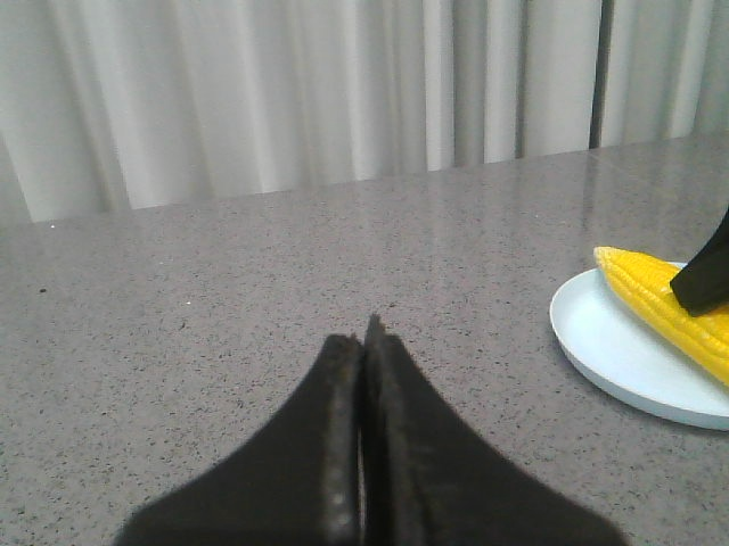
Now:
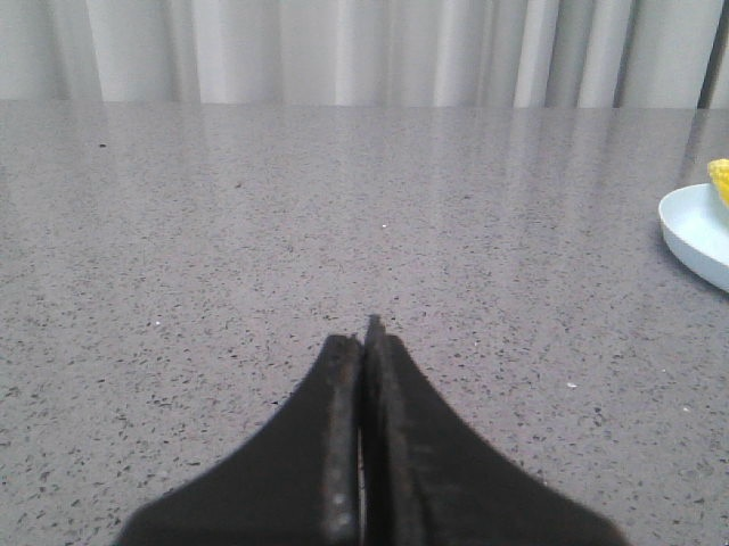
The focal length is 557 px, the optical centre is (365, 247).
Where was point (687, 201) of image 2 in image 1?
[578, 287]
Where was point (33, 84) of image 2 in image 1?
out of view
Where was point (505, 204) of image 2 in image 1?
[427, 306]
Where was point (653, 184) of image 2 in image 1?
[551, 259]
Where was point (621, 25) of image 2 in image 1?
[511, 87]
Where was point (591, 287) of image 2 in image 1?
[504, 399]
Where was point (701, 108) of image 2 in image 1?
[592, 149]
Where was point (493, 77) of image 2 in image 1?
[406, 145]
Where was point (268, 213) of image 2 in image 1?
[216, 354]
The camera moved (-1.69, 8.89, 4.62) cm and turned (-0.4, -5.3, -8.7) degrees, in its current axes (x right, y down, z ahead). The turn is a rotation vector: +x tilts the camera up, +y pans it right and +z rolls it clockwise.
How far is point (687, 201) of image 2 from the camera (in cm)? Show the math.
Match in image 1: (578, 287)
Lens distortion: small
Corrected for the turn = (578, 287) rotated by (0.4, 5.3, 8.7) degrees = (630, 322)
Disparity in y = 322 - 201 = 121 px
Pixels from centre = 322 - 247 = 75 px
Depth = (focal length × move down - pixels from centre × move ahead) / disparity = (557 × 8.89 - 75 × 4.62) / 121 = (4951.73 - 346.5) / 121 = 4605.23 / 121 = 38.1 cm
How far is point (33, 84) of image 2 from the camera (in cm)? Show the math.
Match in image 1: out of view, so can't triangulate
Estimated depth ≈ 72.9 cm
